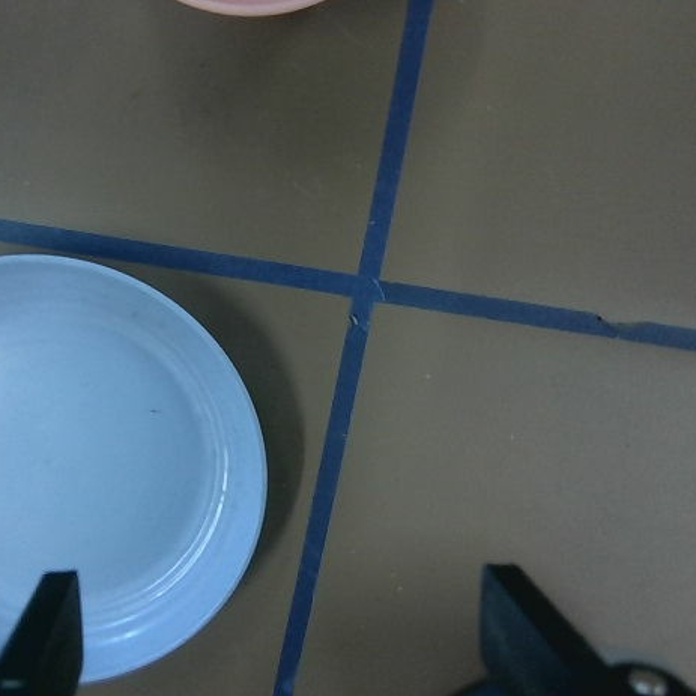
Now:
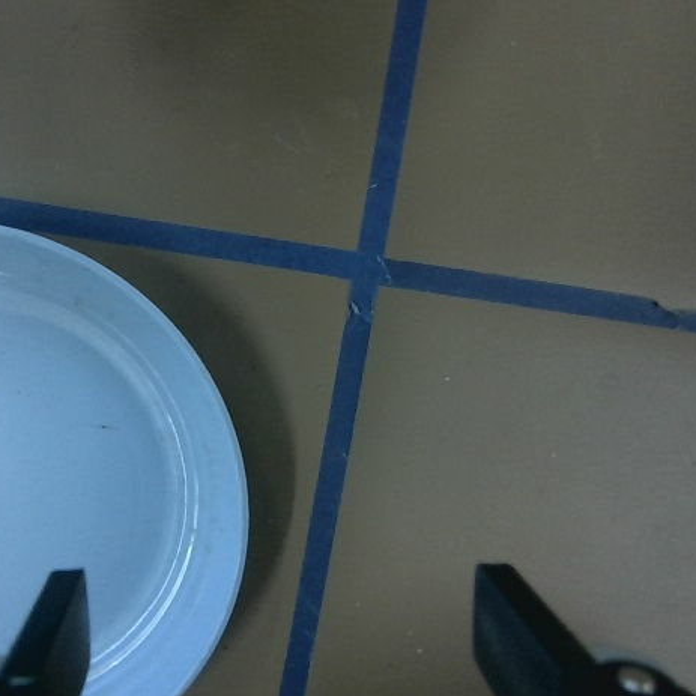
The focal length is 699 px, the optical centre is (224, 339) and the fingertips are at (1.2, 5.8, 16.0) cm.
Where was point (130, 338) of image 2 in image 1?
[175, 344]
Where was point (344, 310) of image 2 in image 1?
[346, 321]
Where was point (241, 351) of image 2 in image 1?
[262, 352]
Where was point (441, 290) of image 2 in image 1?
[425, 306]
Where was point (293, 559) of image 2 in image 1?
[302, 514]
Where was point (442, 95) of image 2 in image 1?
[429, 150]
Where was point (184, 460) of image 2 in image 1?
[216, 438]
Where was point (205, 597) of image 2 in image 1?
[231, 543]
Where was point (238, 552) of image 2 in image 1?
[258, 508]
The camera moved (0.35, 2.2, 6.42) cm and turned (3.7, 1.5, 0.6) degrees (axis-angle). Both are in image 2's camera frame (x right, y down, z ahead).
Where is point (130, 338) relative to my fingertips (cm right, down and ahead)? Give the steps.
In image 1: (175, 344)
Lens distortion: small
With the camera's turn undone = (175, 344) rotated by (-3.7, -1.5, -0.6) degrees = (157, 390)
Parallax in y = 390 - 338 = 52 px
Pixels from centre = 390 - 339 = 51 px
Depth = (focal length · move down - pixels from centre · move ahead) / parallax = (699 · 2.2 - 51 · 6.42) / 52 = (1537.8 - 327.42) / 52 = 1210.38 / 52 = 23.3 cm
Right of the camera = (x - centre x) · depth / focal length = (130 - 224) · 23.3 / 699 = -3.1 cm
Down from the camera = (y - centre y) · depth / focal length = (338 - 339) · 23.3 / 699 = 0.0 cm
Offset = (right, down, depth) - fingertips = (-3.1, 0.0, 23.3) - (1.2, 5.8, 16.0) = (-4.3, -5.8, 7.3) cm
Would closing now pinch that exact spot? no
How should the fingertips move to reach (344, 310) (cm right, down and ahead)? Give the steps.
In image 1: (346, 321)
Lens distortion: small
With the camera's turn undone = (346, 321) rotated by (-3.7, -1.5, -0.6) degrees = (327, 365)
Parallax in y = 365 - 310 = 55 px
Pixels from centre = 365 - 339 = 26 px
Depth = (focal length · move down - pixels from centre · move ahead) / parallax = (699 · 2.2 - 26 · 6.42) / 55 = (1537.8 - 166.92) / 55 = 1370.88 / 55 = 24.9 cm
Right of the camera = (x - centre x) · depth / focal length = (344 - 224) · 24.9 / 699 = 4.3 cm
Down from the camera = (y - centre y) · depth / focal length = (310 - 339) · 24.9 / 699 = -1.0 cm
Offset = (right, down, depth) - fingertips = (4.3, -1.0, 24.9) - (1.2, 5.8, 16.0) = (3.1, -6.8, 8.9) cm
Would closing now pinch that exact spot? no
